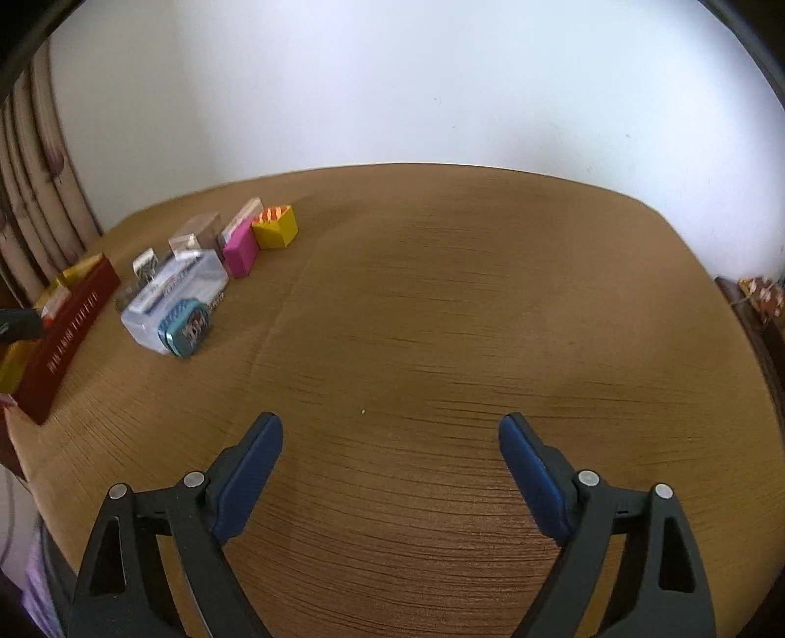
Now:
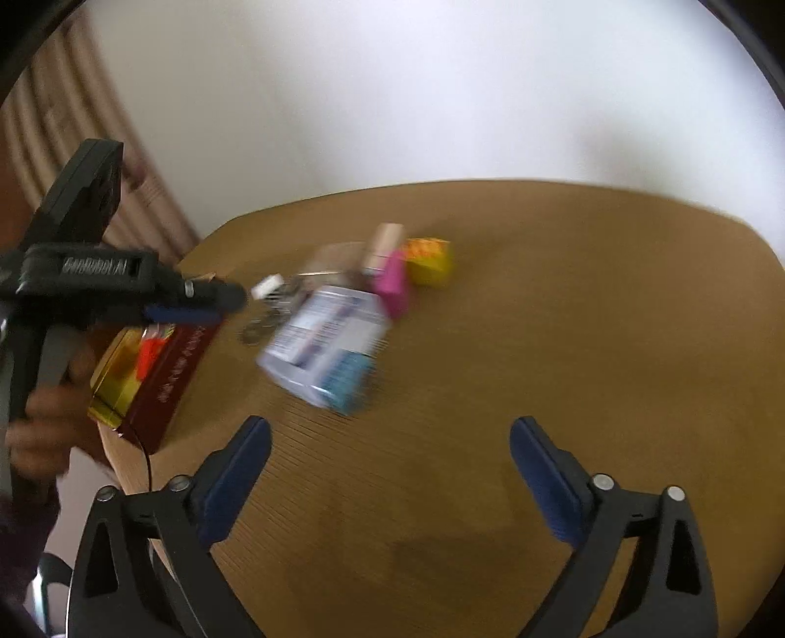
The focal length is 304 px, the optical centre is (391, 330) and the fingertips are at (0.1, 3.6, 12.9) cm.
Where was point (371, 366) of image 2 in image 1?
[203, 310]
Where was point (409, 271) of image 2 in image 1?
[253, 234]
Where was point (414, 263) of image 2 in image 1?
[258, 227]
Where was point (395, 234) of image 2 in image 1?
[253, 206]
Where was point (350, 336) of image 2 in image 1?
[190, 286]
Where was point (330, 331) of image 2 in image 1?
[175, 283]
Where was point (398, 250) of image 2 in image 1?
[249, 217]
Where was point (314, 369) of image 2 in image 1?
[156, 314]
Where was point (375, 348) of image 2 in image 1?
[212, 299]
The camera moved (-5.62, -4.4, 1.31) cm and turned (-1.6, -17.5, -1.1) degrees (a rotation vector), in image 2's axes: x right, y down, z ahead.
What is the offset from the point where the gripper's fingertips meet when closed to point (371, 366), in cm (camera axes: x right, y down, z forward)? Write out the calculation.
In image 1: (203, 310)
Lens distortion: large, but it has little effect on this depth
With the camera's turn undone = (203, 310) rotated by (1.6, 17.5, 1.1) degrees = (314, 302)
Disparity in y = 302 - 366 = -64 px
Pixels from centre = 302 - 330 = -28 px
Depth = (focal length * move down - pixels from centre * move ahead) / disparity = (304 * (-4.4) - (-28) * 1.31) / (-64) = (-1337.6 - (-36.68)) / (-64) = -1300.92 / (-64) = 20.3 cm
Right of the camera = (x - centre x) * depth / focal length = (371 - 391) * 20.3 / 304 = -1.3 cm
Down from the camera = (y - centre y) * depth / focal length = (366 - 330) * 20.3 / 304 = 2.4 cm
Offset = (right, down, depth) - fingertips = (-1.3, 2.4, 20.3) - (0.1, 3.6, 12.9) = (-1.4, -1.2, 7.4) cm
If I closed now, would that point be between the fingertips? no
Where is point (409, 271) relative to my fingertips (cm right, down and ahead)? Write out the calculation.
In image 1: (253, 234)
Lens distortion: too large to triangulate
Depth: about 25.4 cm
Right of the camera = (x - centre x) * depth / focal length = (409 - 391) * 25.4 / 304 = 1.5 cm
Down from the camera = (y - centre y) * depth / focal length = (271 - 330) * 25.4 / 304 = -4.9 cm
Offset = (right, down, depth) - fingertips = (1.5, -4.9, 25.4) - (0.1, 3.6, 12.9) = (1.4, -8.5, 12.5) cm
If I closed now, would that point be between the fingertips? no
